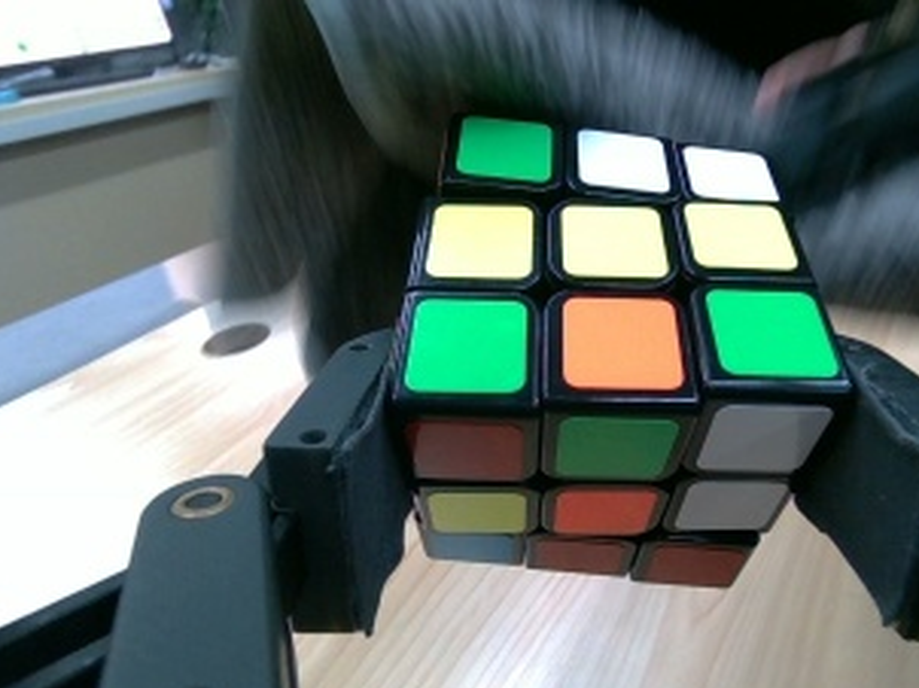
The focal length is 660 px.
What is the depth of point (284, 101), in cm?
14.1
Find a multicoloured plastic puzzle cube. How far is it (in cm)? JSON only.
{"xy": [622, 388], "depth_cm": 8.2}
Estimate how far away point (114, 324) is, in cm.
199.7
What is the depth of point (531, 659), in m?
0.25
